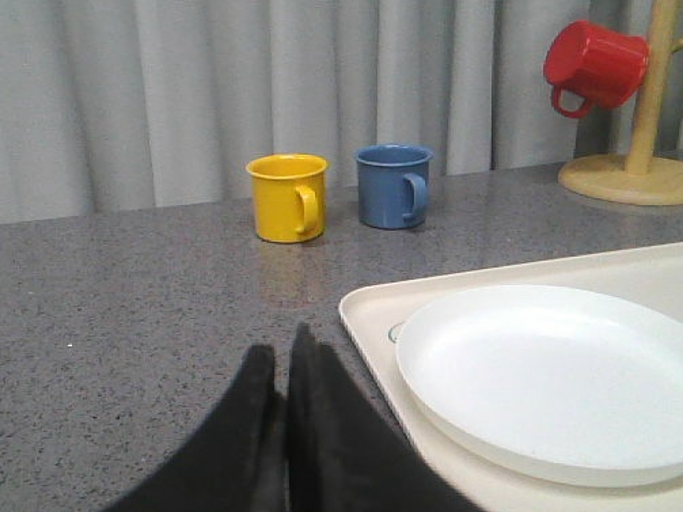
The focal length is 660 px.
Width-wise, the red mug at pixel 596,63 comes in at 9.8 cm.
